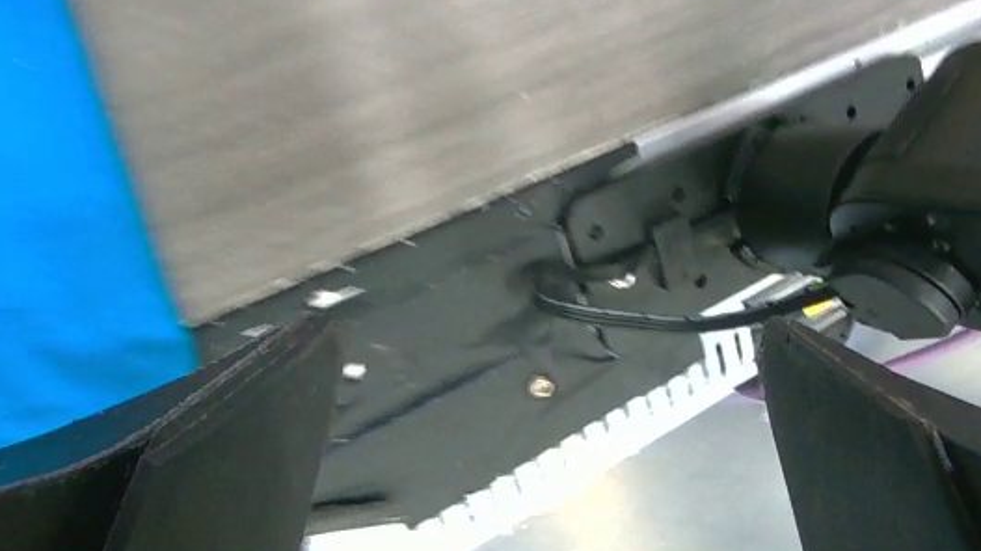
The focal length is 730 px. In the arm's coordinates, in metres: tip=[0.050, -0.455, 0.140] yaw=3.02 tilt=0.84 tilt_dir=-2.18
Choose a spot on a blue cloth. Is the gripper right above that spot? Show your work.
Blue cloth: at (73, 321)
Going straight down, the gripper lands at: (388, 254)
Error right in the image ≈ -0.095 m
Error up in the image ≈ -0.012 m
Image right, in the arm's axes = (cos(yaw), sin(yaw)) = (cos(3.02), sin(3.02)) = (-0.993, 0.121)
Image up, in the arm's axes = (-sin(yaw), cos(yaw)) = (-0.121, -0.993)
Move = error right * image right + error up * image up = -0.095 * (-0.993, 0.121) + (-0.012) * (-0.121, -0.993) = (0.096, 0.000) m
New position = tip + move = (0.050, -0.455) + (0.096, 0.000) = (0.146, -0.455) m
Length of the move = sqrt(0.096^2 + 0.000^2) = 0.096 m
Lined up (within 0.02 m)? 0.096 >= 0.02, so no
